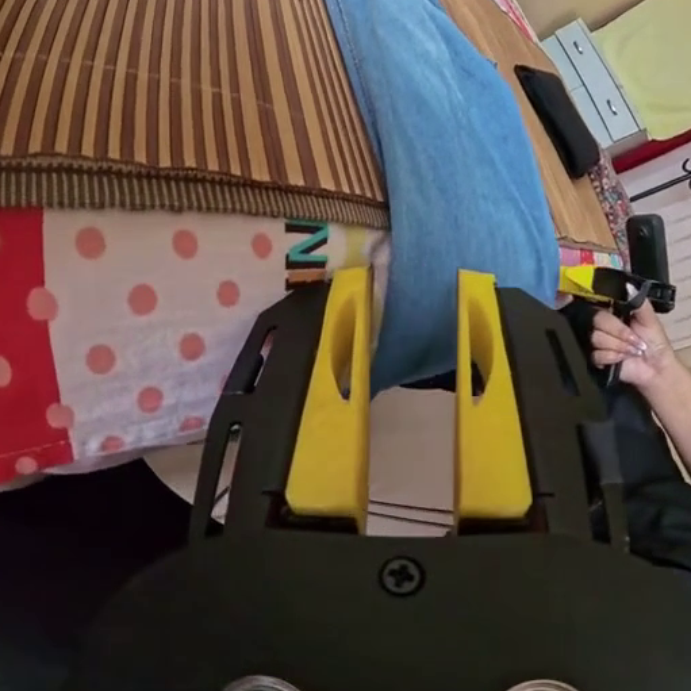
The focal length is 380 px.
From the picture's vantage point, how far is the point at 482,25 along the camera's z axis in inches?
21.62

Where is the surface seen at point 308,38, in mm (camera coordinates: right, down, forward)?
(-30, -177, 178)

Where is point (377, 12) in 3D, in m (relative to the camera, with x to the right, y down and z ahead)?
(0.013, -0.232, 0.202)

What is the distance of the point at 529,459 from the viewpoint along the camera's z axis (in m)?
0.07

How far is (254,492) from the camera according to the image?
0.233 ft

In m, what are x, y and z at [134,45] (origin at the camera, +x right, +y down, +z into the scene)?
(-0.090, -0.109, 0.108)

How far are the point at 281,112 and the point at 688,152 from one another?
2.71 meters

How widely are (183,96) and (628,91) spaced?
258.2 cm

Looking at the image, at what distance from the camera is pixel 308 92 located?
6.62 inches

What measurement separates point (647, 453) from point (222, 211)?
58.0 cm

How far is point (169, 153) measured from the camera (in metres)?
0.12

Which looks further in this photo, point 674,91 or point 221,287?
point 674,91

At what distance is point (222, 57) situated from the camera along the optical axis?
134mm

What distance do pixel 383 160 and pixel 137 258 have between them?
5.56 inches

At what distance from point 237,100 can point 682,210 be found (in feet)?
9.15

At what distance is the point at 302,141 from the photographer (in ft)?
0.52

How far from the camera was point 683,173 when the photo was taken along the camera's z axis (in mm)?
1559

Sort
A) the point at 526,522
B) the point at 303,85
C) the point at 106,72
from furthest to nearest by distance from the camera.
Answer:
the point at 303,85
the point at 106,72
the point at 526,522

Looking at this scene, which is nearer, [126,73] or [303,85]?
[126,73]

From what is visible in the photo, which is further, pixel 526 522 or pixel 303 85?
pixel 303 85

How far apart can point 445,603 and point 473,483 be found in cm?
2.5

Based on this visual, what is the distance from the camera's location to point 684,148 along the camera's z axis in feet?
4.91

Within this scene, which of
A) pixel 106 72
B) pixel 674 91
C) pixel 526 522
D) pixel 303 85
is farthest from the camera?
pixel 674 91
